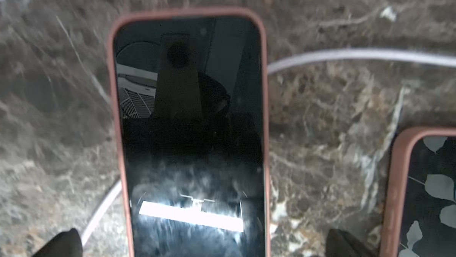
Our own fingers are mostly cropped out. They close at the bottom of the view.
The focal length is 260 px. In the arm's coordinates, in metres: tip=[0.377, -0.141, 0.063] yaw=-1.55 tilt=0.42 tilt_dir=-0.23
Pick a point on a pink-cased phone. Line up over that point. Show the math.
Pink-cased phone: at (191, 160)
Where the gripper would land: (194, 195)
Offset right in the image ≈ -0.002 m
Offset up in the image ≈ 0.018 m
Image right, in the arm's axes = (cos(yaw), sin(yaw)) = (cos(-1.55), sin(-1.55)) = (0.021, -1.000)
Image up, in the arm's axes = (-sin(yaw), cos(yaw)) = (1.000, 0.021)
Move = offset right × image right + offset up × image up = -0.002 × (0.021, -1.000) + 0.018 × (1.000, 0.021) = (0.018, 0.002) m
Goal = tip + move = (0.377, -0.141) + (0.018, 0.002) = (0.395, -0.139) m
Distance to move = √(0.018² + 0.002²) = 0.018 m
Lined up before moving (within 0.02 m)? 0.018 < 0.02, so yes
